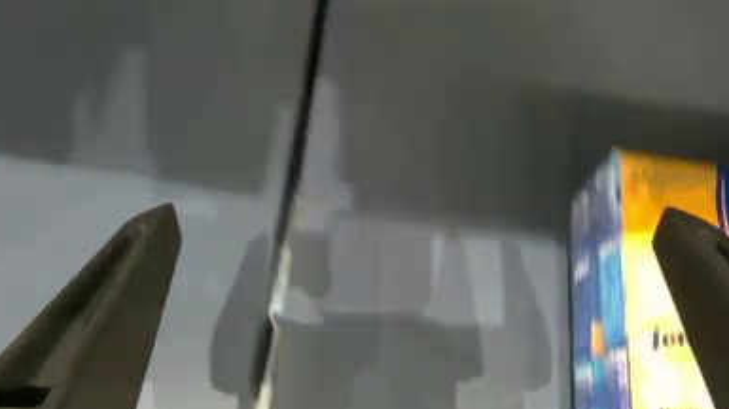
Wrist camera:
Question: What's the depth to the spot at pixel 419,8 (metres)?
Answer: Approximately 0.322 m

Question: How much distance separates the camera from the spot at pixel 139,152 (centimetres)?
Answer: Approximately 27.7 cm

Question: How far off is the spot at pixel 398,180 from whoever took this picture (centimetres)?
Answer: Approximately 28.2 cm

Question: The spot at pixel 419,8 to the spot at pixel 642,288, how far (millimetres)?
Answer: Approximately 182 mm

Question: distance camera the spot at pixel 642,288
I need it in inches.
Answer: Approximately 8.4 in

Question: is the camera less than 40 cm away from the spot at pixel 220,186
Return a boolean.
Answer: True

